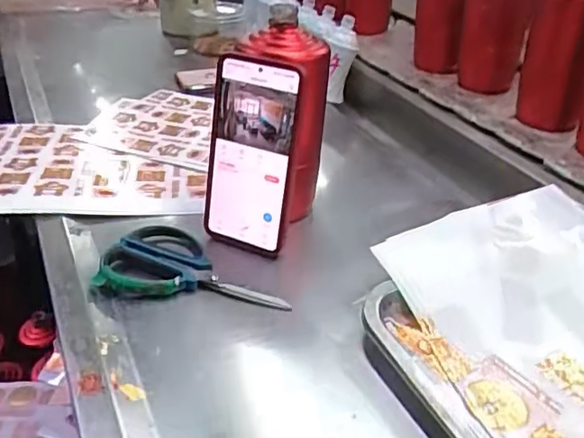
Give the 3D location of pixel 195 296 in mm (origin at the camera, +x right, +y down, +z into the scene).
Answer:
(-80, 64, 488)

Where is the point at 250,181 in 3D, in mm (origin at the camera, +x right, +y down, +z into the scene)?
(-37, -33, 526)

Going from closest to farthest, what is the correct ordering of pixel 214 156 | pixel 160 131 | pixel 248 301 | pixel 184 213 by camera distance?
pixel 248 301, pixel 214 156, pixel 184 213, pixel 160 131

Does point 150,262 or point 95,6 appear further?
point 95,6

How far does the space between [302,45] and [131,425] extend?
1.126 ft

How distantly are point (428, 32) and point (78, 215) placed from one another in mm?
599

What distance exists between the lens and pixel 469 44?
87.6 cm

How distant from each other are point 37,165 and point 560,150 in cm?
59.2

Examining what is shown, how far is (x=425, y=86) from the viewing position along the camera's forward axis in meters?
0.89

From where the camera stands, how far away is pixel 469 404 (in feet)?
1.31

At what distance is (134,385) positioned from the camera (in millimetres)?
405

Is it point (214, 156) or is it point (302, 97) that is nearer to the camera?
point (302, 97)

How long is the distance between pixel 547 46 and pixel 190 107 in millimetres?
472

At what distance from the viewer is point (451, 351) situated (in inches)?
17.09

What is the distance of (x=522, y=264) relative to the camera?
19.78 inches

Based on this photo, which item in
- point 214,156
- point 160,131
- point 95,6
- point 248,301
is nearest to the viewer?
point 248,301

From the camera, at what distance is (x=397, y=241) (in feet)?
1.70

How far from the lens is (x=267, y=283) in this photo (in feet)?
1.68

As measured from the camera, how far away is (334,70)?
892mm

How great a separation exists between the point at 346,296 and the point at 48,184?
13.11 inches

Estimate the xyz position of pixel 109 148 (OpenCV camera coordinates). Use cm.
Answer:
(-21.9, -8.5, 70.8)

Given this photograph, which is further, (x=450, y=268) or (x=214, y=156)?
(x=214, y=156)

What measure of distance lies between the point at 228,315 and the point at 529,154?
1.362 ft
